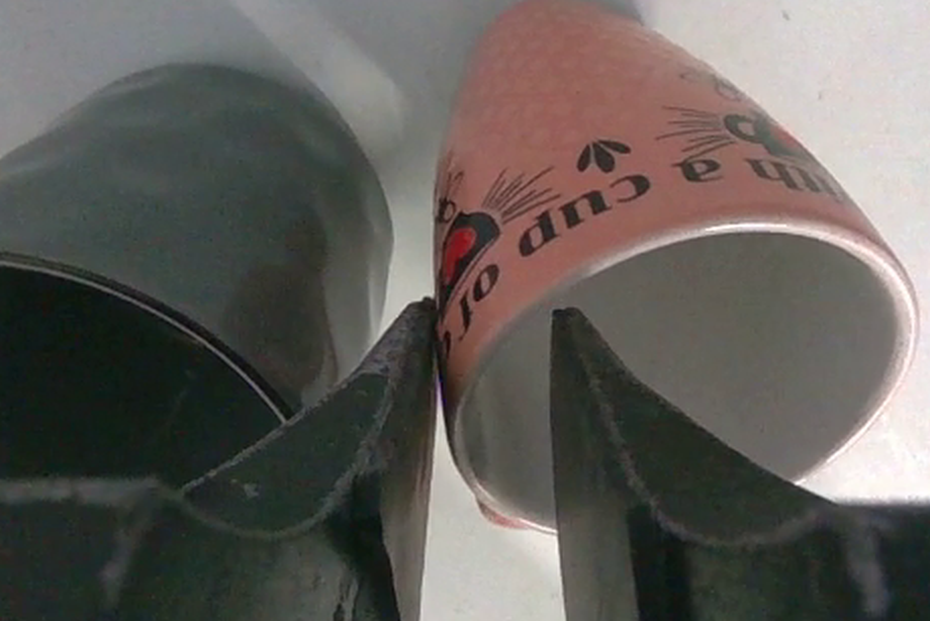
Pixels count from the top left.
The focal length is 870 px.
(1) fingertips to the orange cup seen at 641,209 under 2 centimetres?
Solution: no
